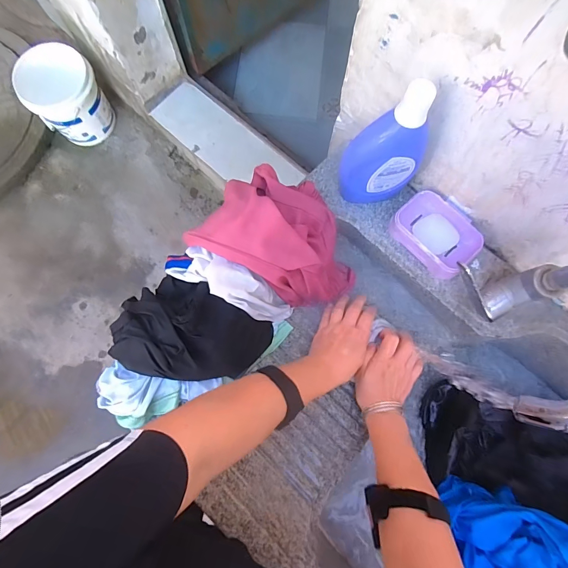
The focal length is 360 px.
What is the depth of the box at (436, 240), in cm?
53.2
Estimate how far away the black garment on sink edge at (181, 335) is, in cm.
47.9
